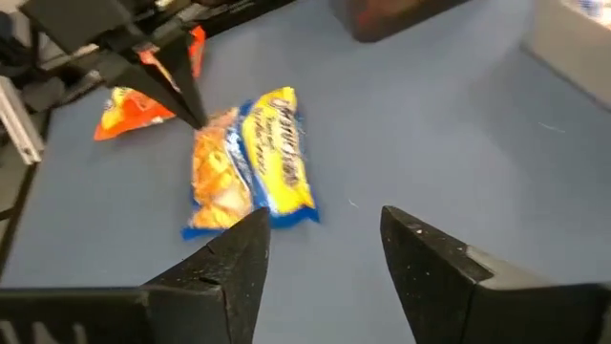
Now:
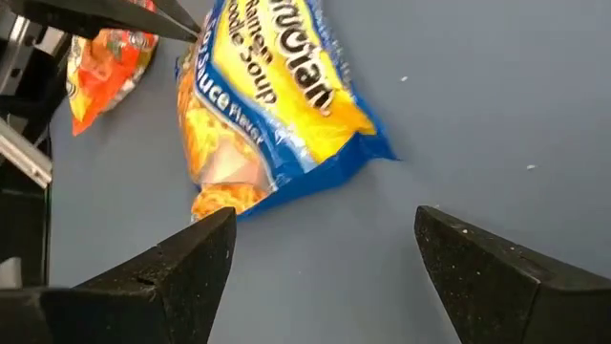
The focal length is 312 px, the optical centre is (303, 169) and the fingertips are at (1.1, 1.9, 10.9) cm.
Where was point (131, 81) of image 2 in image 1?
[161, 118]
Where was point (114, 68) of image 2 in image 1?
[153, 106]
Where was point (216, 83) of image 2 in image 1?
[241, 154]
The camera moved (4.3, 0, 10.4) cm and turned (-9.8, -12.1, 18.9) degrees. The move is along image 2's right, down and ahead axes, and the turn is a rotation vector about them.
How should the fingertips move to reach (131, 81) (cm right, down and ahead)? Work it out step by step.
In image 1: (161, 118)
Lens distortion: small
Corrected for the turn = (161, 118) rotated by (9.8, 12.1, -18.9) degrees = (214, 105)
Parallax in x = 214 − 131 = 83 px
Pixels from centre = 214 − 303 = -89 px
Depth = (focal length × move right − pixels from centre × move ahead) / parallax = (312 × 4.3 − (-89) × 10.4) / 83 = (1341.6 − (-925.6)) / 83 = 2267.2 / 83 = 27.3 cm
Right of the camera ≈ -15.2 cm
Down from the camera ≈ -7.8 cm
From the fingertips = (right, down, depth) − fingertips = (-15.2, -7.8, 27.3) − (1.1, 1.9, 10.9) = (-16.3, -9.7, 16.4) cm
If I closed now, would that point be between the fingertips? no
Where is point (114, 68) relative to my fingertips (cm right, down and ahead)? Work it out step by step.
In image 1: (153, 106)
Lens distortion: small
Corrected for the turn = (153, 106) rotated by (9.8, 12.1, -18.9) degrees = (203, 97)
Parallax in x = 203 − 114 = 89 px
Pixels from centre = 203 − 303 = -100 px
Depth = (focal length × move right − pixels from centre × move ahead) / parallax = (312 × 4.3 − (-100) × 10.4) / 89 = (1341.6 − (-1040)) / 89 = 2381.6 / 89 = 26.8 cm
Right of the camera ≈ -16.5 cm
Down from the camera ≈ -8.8 cm
From the fingertips = (right, down, depth) − fingertips = (-16.5, -8.8, 26.8) − (1.1, 1.9, 10.9) = (-17.6, -10.7, 15.9) cm
If I closed now, would that point be between the fingertips? no
